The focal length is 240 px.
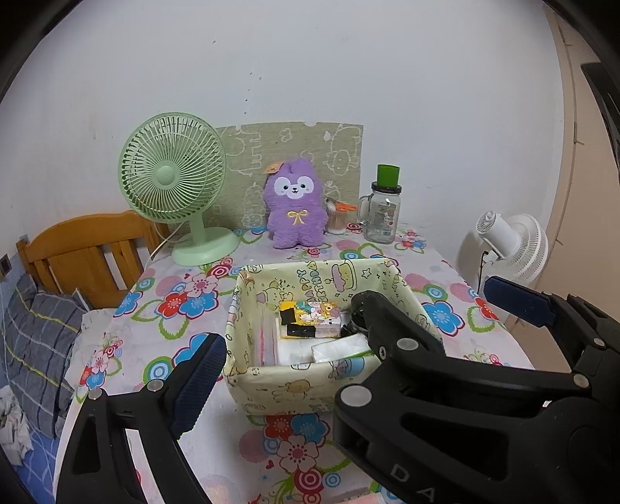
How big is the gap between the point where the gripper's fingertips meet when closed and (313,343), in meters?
0.151

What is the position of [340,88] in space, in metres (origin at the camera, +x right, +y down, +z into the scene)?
(0.073, -0.462, 0.473)

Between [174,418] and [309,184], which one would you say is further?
[309,184]

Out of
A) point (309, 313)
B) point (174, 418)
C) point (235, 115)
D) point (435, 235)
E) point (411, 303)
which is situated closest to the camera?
point (174, 418)

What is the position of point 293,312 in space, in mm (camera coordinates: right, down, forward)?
(-23, 51, 288)

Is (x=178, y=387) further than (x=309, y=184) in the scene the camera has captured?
No

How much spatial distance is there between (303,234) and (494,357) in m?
0.447

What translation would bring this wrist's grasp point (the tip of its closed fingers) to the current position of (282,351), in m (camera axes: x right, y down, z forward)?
(-0.033, 0.056, 0.130)

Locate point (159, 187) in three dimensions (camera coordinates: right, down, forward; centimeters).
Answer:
(-26.8, -14.7, 33.6)

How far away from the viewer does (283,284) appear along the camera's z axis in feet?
0.995

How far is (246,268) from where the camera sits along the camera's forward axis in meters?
0.286

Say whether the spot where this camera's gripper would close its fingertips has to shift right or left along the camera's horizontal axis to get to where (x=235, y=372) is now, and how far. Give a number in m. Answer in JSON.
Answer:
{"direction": "left", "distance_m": 0.058}

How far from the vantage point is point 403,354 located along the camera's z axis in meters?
0.064

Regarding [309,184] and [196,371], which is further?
[309,184]

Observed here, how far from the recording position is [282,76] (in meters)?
0.439

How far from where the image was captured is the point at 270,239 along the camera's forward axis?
0.583 m

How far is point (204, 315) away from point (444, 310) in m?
0.401

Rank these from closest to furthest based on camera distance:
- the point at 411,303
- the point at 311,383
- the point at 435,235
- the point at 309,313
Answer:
the point at 311,383
the point at 411,303
the point at 309,313
the point at 435,235

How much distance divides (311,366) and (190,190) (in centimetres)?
36.3

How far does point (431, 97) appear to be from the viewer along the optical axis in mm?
488

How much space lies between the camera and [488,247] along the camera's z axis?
642 mm

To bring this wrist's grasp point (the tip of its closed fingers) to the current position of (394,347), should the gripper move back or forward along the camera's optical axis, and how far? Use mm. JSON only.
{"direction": "back", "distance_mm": 61}

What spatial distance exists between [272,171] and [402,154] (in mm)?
367

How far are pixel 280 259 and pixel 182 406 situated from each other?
44.0 cm

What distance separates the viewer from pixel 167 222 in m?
0.406

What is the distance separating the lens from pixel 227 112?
1.547 ft

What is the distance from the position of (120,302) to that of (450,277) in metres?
1.017
